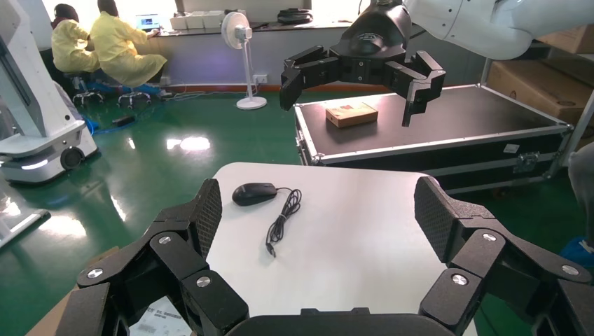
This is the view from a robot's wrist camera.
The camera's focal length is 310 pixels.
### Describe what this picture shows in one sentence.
A black gripper is held over a white table with a wired mouse on it, in a green-floored room with another robot arm, a large black case and two people sitting in the background.

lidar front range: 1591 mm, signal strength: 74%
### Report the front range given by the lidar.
1591 mm.

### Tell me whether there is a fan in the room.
Yes, a white fan stands near the back wall.

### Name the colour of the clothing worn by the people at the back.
Yellow.

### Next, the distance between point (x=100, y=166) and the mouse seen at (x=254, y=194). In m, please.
2.18 m

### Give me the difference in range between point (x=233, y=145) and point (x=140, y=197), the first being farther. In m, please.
0.64 m

